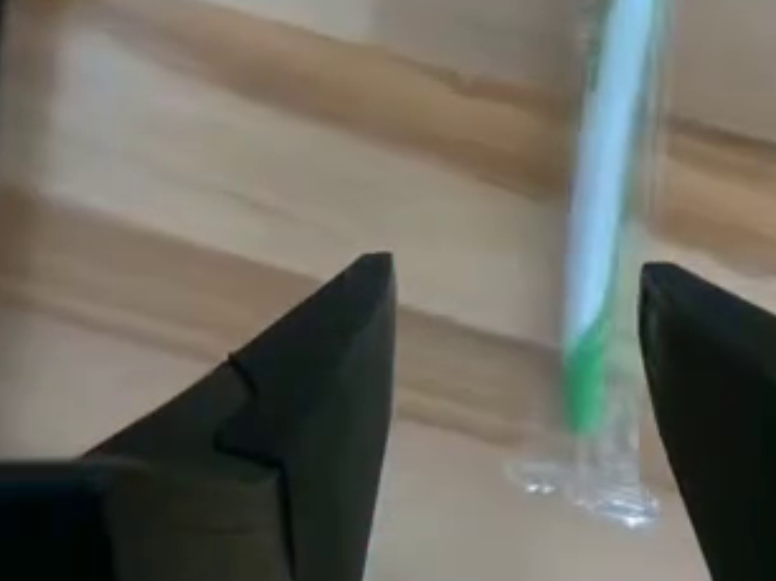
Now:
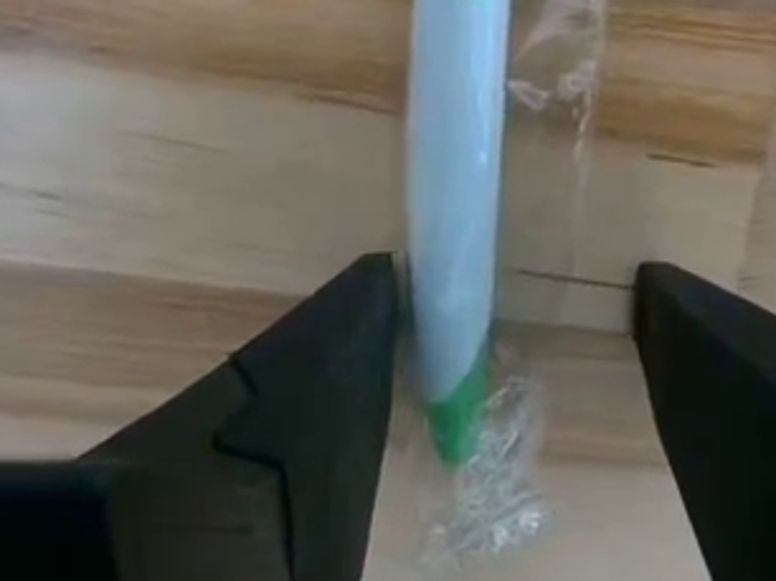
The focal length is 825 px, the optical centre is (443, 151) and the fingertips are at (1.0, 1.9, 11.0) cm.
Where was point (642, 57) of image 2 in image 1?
[711, 186]
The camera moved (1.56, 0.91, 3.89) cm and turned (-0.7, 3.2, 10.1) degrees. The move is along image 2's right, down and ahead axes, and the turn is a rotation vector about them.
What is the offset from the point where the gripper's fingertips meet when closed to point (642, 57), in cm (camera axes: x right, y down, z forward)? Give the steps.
In image 1: (711, 186)
Lens distortion: small
Without the rotation = (711, 186) rotated by (0.7, -3.2, -10.1) degrees = (662, 133)
Parallax in y = 133 - 57 = 76 px
Pixels from centre = 133 - 151 = -18 px
Depth = (focal length · move down - pixels from centre · move ahead) / parallax = (825 · 0.91 - (-18) · 3.89) / 76 = (750.75 - (-70.02)) / 76 = 820.77 / 76 = 10.8 cm
Right of the camera = (x - centre x) · depth / focal length = (642 - 443) · 10.8 / 825 = 2.6 cm
Down from the camera = (y - centre y) · depth / focal length = (57 - 151) · 10.8 / 825 = -1.2 cm
From the fingertips = (right, down, depth) - fingertips = (2.6, -1.2, 10.8) - (1.0, 1.9, 11.0) = (1.6, -3.1, -0.2) cm
Between the fingers? no
